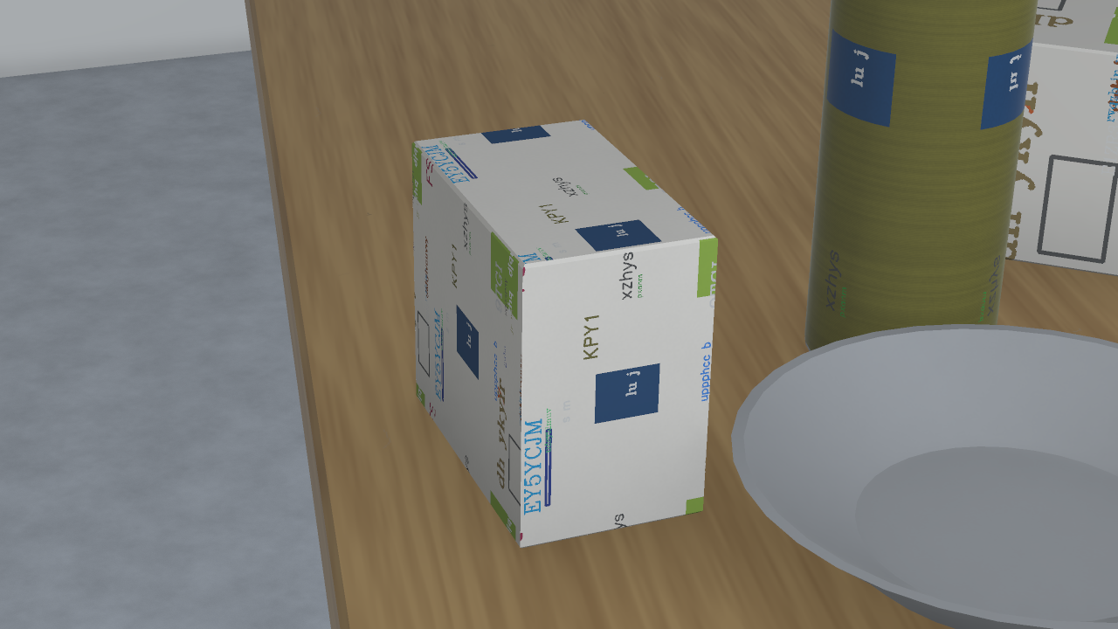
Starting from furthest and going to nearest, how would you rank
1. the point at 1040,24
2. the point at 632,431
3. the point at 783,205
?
the point at 783,205 → the point at 1040,24 → the point at 632,431

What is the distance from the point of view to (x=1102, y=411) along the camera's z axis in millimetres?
522

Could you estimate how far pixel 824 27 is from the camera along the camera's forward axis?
84.0 cm

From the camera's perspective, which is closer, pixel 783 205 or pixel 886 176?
pixel 886 176

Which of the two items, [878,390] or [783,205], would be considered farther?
[783,205]

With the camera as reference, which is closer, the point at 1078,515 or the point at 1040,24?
the point at 1078,515

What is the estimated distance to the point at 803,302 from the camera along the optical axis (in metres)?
0.605

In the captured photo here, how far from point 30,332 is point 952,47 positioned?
1.886 m

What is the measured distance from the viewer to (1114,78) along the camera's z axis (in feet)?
1.965

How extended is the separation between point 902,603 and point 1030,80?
214 millimetres

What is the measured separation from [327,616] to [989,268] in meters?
1.306

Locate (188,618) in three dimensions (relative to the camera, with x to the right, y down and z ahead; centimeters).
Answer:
(-32.6, 26.7, 177.1)

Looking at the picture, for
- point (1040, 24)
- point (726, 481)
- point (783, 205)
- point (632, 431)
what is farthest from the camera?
point (783, 205)

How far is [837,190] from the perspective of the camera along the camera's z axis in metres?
0.537

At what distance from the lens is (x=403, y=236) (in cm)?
64.4

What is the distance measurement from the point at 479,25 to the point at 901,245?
0.344 meters

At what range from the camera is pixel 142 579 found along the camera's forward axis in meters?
1.823

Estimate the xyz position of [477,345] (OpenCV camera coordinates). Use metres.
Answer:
(-0.020, 0.008, 0.489)

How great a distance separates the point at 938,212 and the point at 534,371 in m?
0.129

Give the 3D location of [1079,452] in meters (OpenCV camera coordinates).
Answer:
(0.134, 0.035, 0.517)

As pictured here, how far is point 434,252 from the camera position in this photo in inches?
20.11

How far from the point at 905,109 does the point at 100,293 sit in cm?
193.9

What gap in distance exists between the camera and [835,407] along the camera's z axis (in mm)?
516
